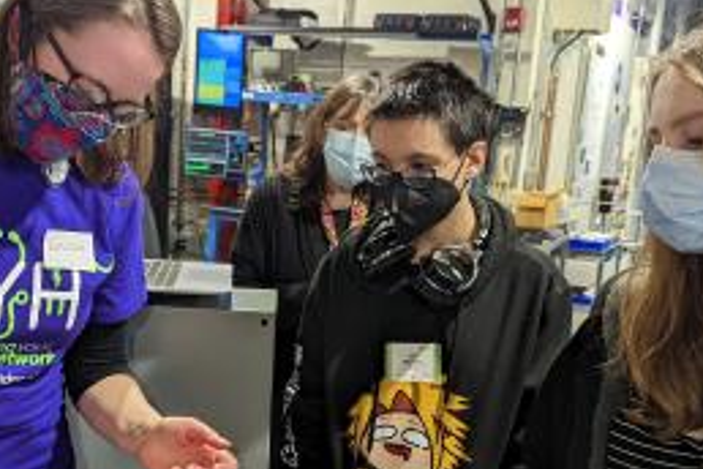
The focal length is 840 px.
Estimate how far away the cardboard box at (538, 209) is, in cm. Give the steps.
Edges: (513, 209), (562, 209)
Real size: about 27.3 cm
Apparent size = 562 - 513 = 49 px
Distance from the camera = focal length * real size / apparent size = 840 * 27.3 / 49 = 468.0 cm
